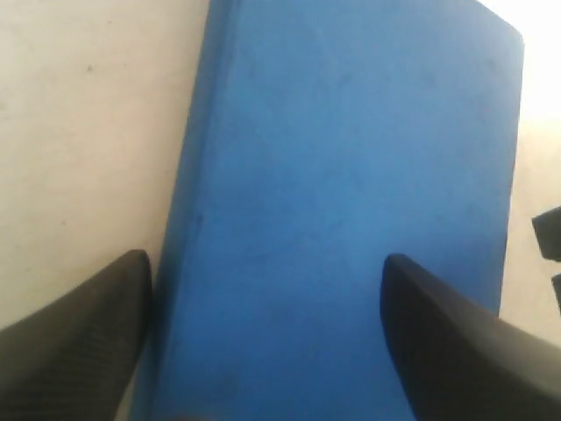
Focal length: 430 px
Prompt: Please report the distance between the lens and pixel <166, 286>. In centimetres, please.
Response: Depth: 11.8 centimetres.

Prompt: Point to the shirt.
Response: I can't tell, because I don't see any shirt.

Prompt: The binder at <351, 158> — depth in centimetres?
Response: 13.9 centimetres from the camera.

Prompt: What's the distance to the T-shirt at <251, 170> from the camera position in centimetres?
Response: No T-shirt in view, so I can't say.

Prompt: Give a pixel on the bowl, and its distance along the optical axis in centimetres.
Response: This image doesn't seem to have a bowl in it.

